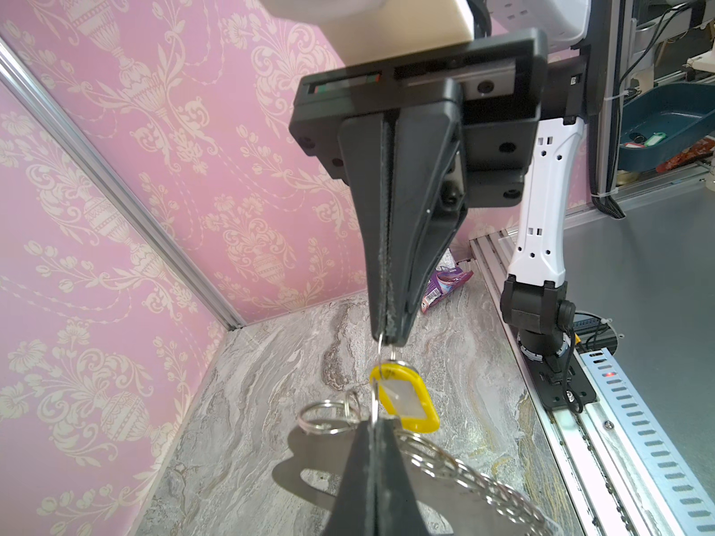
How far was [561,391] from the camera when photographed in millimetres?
415

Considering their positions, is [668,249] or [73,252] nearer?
[668,249]

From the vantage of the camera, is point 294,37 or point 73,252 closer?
point 294,37

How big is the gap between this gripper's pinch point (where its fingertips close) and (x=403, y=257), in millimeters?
56

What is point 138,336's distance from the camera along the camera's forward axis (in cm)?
69.7

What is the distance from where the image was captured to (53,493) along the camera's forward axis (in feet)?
1.682

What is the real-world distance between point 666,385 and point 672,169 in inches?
20.37

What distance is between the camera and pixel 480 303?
599 mm

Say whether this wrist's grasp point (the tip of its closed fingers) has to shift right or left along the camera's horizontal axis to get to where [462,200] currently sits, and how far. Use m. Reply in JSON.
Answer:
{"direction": "right", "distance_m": 0.044}

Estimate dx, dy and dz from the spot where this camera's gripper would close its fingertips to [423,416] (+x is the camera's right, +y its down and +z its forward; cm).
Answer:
(2.2, 0.7, 2.6)

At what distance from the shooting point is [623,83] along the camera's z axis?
1.636 ft

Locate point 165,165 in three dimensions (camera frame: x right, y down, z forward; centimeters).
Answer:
(-42.2, -21.2, 69.0)

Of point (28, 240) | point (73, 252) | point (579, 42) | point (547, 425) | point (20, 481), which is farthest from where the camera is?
point (73, 252)

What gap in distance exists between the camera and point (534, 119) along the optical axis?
0.361 feet

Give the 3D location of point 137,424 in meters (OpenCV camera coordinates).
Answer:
(-0.447, 0.299, 0.651)

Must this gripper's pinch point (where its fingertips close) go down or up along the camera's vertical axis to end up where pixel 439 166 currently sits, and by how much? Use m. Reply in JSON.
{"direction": "up", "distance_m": 0.082}

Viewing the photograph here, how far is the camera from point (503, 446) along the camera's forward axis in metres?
0.411

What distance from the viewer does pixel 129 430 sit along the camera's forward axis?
0.632 m

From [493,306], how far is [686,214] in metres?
0.403

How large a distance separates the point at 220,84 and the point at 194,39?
71 millimetres

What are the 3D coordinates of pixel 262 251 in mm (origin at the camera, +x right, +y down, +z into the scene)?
(-247, -42, 810)

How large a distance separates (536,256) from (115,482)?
808mm

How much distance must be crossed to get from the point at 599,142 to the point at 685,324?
0.354m

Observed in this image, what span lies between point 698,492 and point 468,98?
1.552 ft

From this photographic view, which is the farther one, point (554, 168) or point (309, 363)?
point (309, 363)

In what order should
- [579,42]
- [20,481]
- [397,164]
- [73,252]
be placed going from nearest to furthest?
[397,164] < [579,42] < [20,481] < [73,252]

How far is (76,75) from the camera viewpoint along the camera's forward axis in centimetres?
59.5
